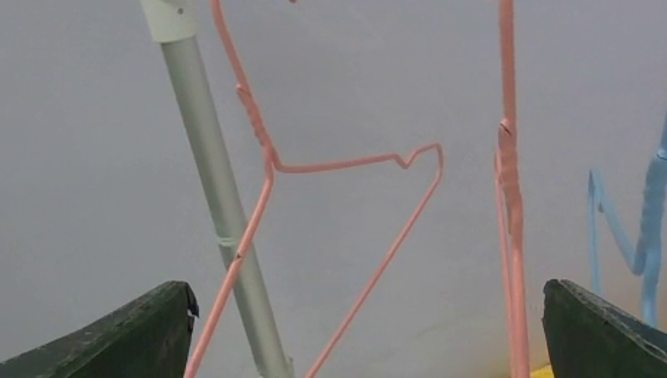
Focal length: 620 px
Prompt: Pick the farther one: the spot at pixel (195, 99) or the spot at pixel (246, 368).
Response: The spot at pixel (246, 368).

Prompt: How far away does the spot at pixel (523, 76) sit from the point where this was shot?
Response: Approximately 530 millimeters.

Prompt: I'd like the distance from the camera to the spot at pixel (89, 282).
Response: Approximately 579 millimeters.

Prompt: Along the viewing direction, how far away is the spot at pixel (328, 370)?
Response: Approximately 644 millimeters.

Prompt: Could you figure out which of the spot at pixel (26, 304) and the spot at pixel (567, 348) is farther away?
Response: The spot at pixel (26, 304).

